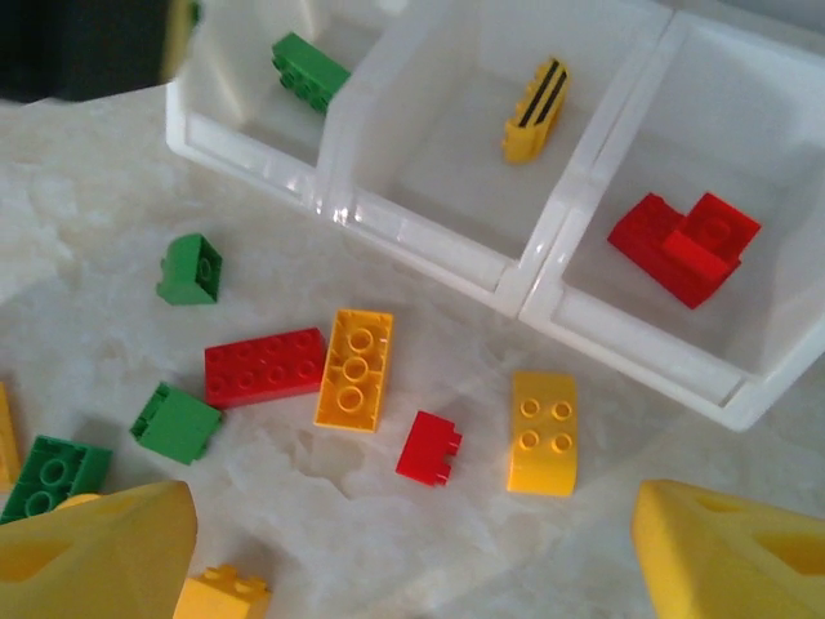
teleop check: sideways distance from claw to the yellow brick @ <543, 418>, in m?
right: 0.065

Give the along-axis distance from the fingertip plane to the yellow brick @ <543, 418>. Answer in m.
0.138

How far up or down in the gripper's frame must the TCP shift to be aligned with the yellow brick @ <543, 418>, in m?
down: 0.085

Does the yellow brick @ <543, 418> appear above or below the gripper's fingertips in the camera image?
above

